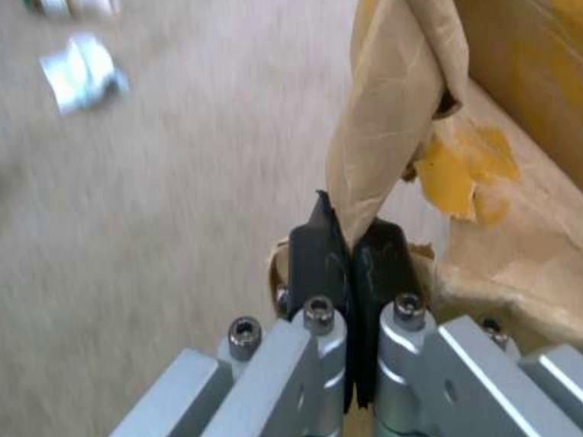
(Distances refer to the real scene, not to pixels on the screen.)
how far is it the point at (87, 171) to the point at (97, 368)
Best guess: 25.1 centimeters.
From this vantage point, how far off is the point at (32, 286)?
I'd say 45.9 centimeters.
How far is the point at (87, 171) from where the picture was taken?
Looks like 56.3 centimeters.
Determine whether the point at (301, 187) is positioned at a distance of less than 120 centimeters from the camera. Yes or no?
Yes
